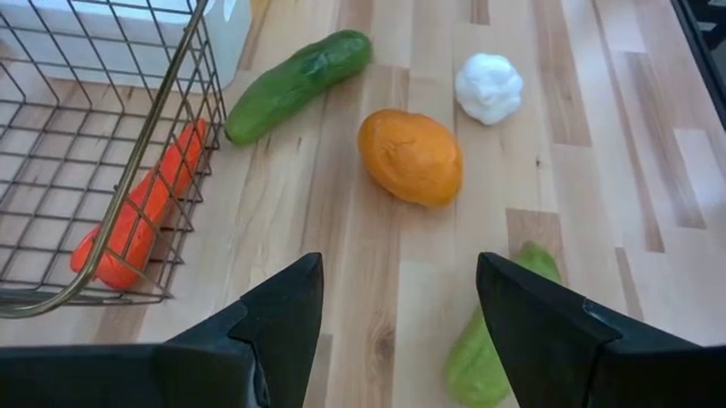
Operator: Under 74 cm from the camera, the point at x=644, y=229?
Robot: Yes.
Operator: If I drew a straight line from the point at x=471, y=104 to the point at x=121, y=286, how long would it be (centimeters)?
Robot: 30.8 cm.
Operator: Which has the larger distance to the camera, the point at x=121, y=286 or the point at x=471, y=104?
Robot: The point at x=471, y=104.
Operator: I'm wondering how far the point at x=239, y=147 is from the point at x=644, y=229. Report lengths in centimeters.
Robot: 35.1 cm.
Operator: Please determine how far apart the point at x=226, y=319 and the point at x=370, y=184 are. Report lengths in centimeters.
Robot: 24.6 cm.
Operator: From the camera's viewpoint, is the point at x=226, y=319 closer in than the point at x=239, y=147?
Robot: Yes.
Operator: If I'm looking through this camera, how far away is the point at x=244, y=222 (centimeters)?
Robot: 28.6 cm.
